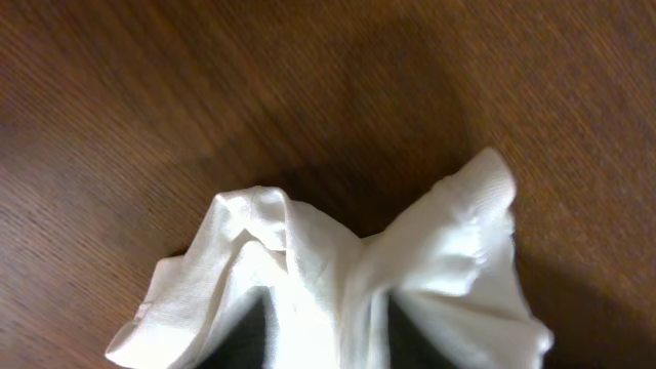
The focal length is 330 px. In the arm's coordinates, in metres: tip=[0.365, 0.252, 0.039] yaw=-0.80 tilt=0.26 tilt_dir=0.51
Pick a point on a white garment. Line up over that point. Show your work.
White garment: pixel (270, 244)
Going straight down, the gripper lands at: (323, 283)
Error right in the picture ~ -0.019 m
Error up in the picture ~ 0.007 m
Picture right, in the arm's axes = (cos(yaw), sin(yaw)) = (cos(-0.80), sin(-0.80)) = (0.697, -0.717)
Picture up, in the arm's axes = (-sin(yaw), cos(yaw)) = (0.717, 0.697)
Move = error right * picture right + error up * picture up = -0.019 * (0.697, -0.717) + 0.007 * (0.717, 0.697) = (-0.008, 0.019) m
Target = tip + move = (0.365, 0.252) + (-0.008, 0.019) = (0.357, 0.271) m
Distance to move = sqrt((-0.008)**2 + 0.019**2) = 0.021 m
Lined up to begin with (within 0.02 m)? 0.021 >= 0.02, so no
